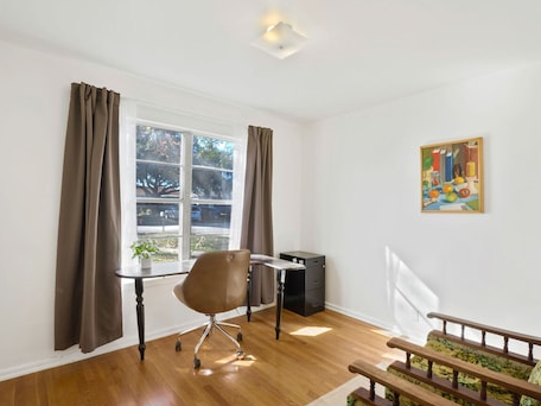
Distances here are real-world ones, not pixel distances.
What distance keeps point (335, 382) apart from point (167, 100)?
2953 mm

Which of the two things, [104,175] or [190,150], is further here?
[190,150]

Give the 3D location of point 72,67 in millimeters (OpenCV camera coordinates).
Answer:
(-1668, -1148, 2541)

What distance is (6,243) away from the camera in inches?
89.3

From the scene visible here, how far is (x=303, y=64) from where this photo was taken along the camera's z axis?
2.62m

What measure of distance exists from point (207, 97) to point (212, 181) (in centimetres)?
93

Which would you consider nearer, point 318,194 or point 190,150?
point 190,150

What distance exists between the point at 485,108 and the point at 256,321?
312 cm

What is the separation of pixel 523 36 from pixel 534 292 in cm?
192

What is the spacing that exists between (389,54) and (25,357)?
145 inches

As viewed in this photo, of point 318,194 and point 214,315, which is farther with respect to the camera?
point 318,194

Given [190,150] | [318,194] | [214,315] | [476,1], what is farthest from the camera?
[318,194]

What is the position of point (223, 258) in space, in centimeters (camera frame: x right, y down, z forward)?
(-40, 47, 263)

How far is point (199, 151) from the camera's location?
3.50 metres

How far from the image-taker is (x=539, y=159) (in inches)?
99.3

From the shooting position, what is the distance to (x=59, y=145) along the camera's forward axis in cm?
249

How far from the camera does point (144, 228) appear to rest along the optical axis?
309cm

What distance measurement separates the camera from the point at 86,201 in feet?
8.36

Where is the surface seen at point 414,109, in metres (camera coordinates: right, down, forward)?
(1.50, -0.97, 3.27)

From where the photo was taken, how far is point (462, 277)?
291 cm

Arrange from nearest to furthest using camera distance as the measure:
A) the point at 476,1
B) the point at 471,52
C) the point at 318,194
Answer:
1. the point at 476,1
2. the point at 471,52
3. the point at 318,194

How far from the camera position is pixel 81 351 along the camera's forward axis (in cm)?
256

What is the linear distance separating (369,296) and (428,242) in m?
0.94
